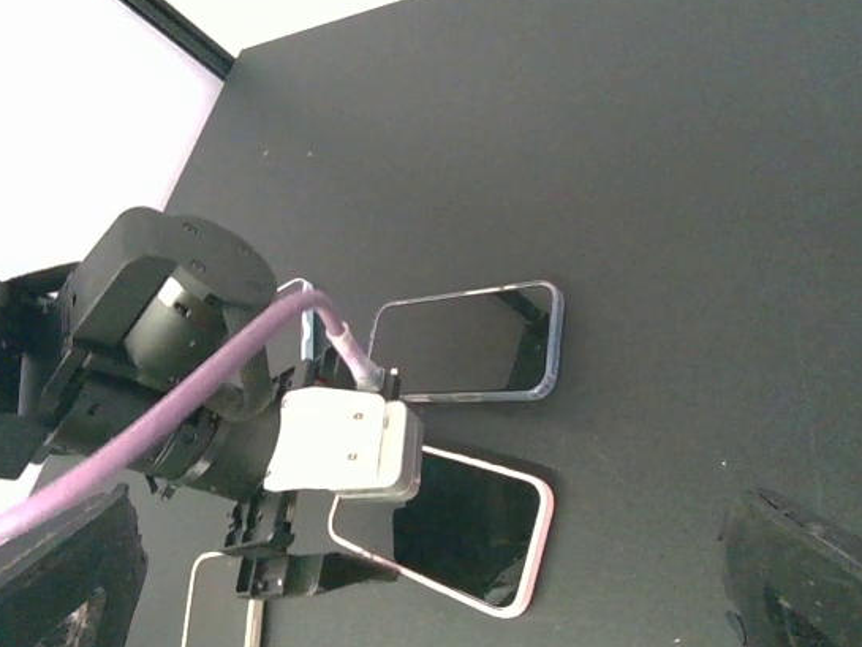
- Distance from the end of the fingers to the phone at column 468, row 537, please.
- 28.6 cm
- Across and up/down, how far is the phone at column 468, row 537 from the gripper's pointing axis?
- right 2.5 cm and down 20.6 cm
